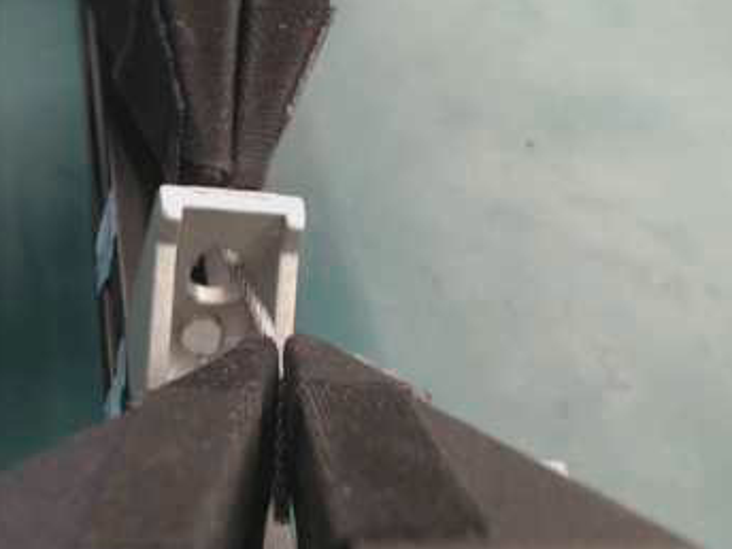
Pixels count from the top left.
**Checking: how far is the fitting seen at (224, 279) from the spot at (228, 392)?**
around 7.3 cm

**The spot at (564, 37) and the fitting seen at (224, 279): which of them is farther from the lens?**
the spot at (564, 37)

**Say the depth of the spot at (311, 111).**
around 29.7 cm

